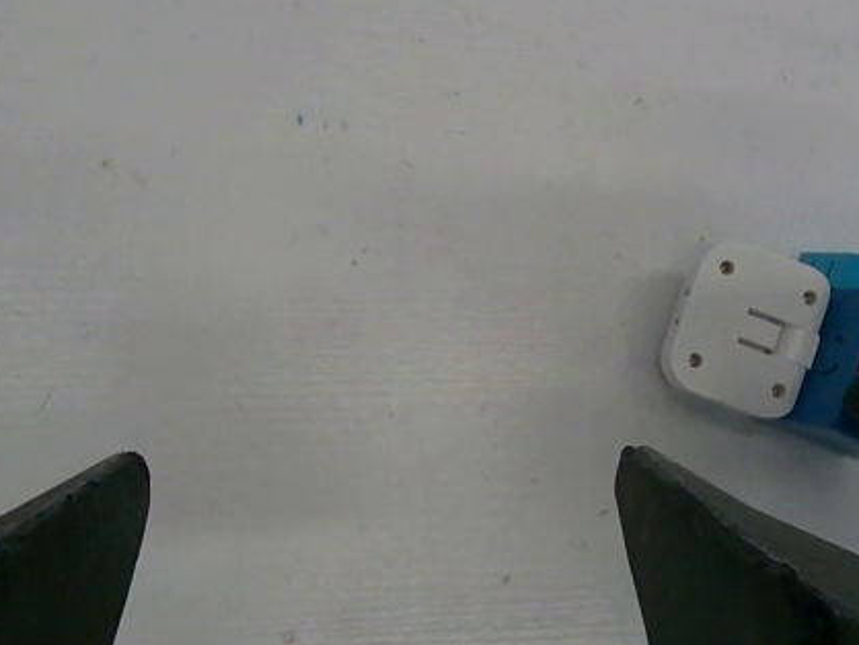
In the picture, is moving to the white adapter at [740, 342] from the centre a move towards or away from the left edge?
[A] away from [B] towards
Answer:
A
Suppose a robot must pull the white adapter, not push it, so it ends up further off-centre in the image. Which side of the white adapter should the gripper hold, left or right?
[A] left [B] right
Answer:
B
